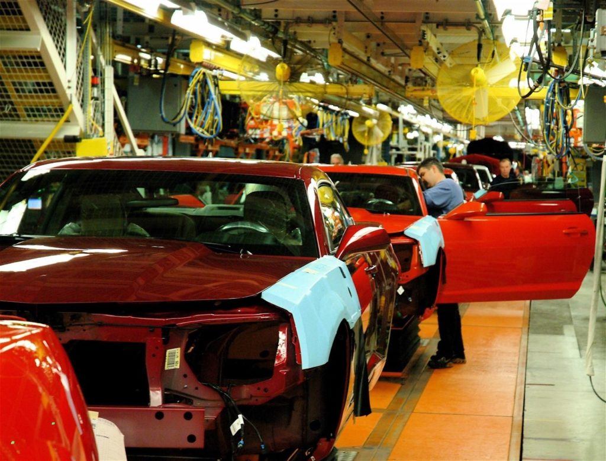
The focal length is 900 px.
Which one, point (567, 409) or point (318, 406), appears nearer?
point (318, 406)

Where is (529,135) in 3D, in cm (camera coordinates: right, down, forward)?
(571, -240, 2267)

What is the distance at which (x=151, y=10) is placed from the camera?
28.7 ft

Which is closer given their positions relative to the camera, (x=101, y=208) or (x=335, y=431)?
(x=335, y=431)

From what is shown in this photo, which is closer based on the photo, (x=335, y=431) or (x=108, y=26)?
(x=335, y=431)

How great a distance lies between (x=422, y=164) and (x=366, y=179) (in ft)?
2.00

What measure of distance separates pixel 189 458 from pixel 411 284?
3.98 m

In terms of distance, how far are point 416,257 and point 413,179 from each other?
64.3 inches

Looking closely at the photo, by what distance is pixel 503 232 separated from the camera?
7.53 m

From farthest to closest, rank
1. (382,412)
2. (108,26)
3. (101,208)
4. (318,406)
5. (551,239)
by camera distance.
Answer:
(108,26) → (551,239) → (382,412) → (101,208) → (318,406)

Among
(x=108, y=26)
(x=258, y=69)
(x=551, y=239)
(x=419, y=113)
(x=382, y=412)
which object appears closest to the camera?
(x=382, y=412)

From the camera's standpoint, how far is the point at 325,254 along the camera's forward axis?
4.20 m

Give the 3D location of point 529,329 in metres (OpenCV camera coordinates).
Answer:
(2.34, 1.03, 9.31)

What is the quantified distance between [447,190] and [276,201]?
4113 mm

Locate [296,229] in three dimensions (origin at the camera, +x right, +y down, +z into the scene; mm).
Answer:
(-30, -3, 4332)

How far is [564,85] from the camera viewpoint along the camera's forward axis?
1120 centimetres

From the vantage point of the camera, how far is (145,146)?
15203 millimetres

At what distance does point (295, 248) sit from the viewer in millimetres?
4203

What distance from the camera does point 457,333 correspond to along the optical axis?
755cm

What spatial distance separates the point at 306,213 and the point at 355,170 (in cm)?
413

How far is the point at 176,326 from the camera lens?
3193mm

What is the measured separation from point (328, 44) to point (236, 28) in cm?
230

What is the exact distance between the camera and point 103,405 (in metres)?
3.31
